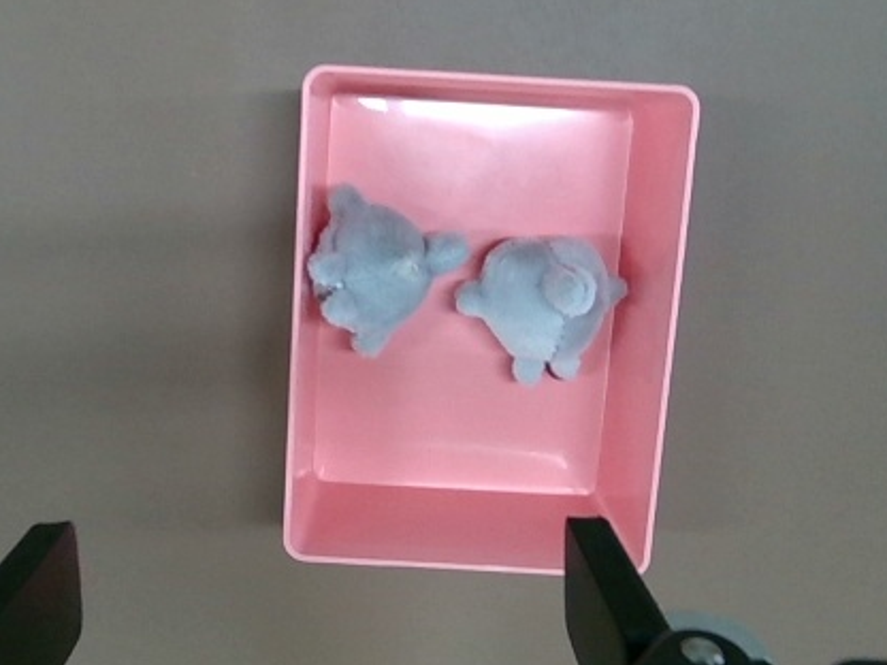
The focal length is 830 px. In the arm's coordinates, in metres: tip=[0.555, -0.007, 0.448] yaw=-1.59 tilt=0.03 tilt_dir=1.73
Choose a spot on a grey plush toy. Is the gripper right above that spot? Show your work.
Grey plush toy: at (374, 267)
Where the gripper would land: (372, 255)
Gap right in the picture ≈ 0.001 m
Gap up in the picture ≈ -0.007 m
Picture right, in the arm's axes = (cos(yaw), sin(yaw)) = (cos(-1.59), sin(-1.59)) = (-0.019, -1.000)
Picture up, in the arm's axes = (-sin(yaw), cos(yaw)) = (1.000, -0.019)
Move = gap right × picture right + gap up × picture up = 0.001 × (-0.019, -1.000) + (-0.007) × (1.000, -0.019) = (-0.007, -0.001) m
Target = tip + move = (0.555, -0.007) + (-0.007, -0.001) = (0.548, -0.008) m
Distance to move = √((-0.007)² + (-0.001)²) = 0.007 m
Lined up (within 0.02 m)? 0.007 < 0.02, so yes
